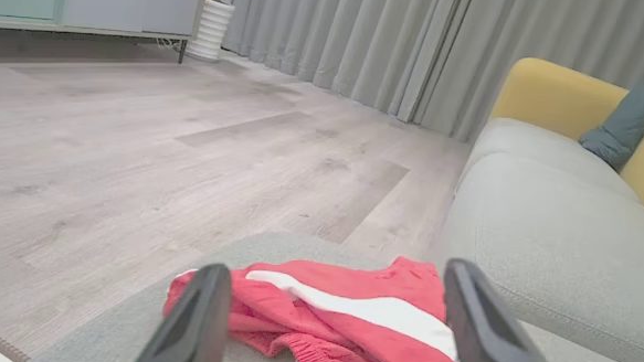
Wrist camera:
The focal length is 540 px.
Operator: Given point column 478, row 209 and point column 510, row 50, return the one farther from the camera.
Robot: Point column 510, row 50 is deeper.
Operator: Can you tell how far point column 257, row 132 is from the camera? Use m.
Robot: 2.32 m from the camera.
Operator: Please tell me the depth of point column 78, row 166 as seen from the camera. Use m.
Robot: Roughly 1.46 m from the viewpoint.
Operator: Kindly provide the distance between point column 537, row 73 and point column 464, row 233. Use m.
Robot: Best guess: 2.21 m.
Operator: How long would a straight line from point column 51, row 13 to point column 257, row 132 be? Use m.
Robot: 0.93 m
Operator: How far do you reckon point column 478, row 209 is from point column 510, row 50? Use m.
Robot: 2.94 m
